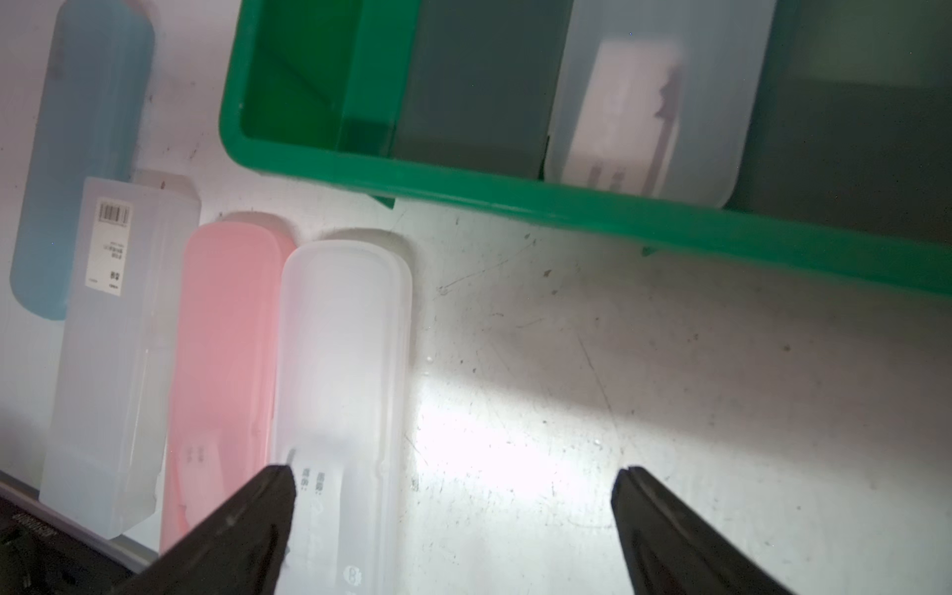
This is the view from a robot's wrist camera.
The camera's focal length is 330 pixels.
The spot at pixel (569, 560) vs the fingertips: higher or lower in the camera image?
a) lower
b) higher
a

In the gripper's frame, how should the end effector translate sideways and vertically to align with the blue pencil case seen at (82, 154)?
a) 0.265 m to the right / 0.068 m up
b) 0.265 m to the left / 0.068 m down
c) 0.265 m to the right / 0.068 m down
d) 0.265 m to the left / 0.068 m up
d

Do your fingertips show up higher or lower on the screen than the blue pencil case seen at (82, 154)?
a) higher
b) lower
b

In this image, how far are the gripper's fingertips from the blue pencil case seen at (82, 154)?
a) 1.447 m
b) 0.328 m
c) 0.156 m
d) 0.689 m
b

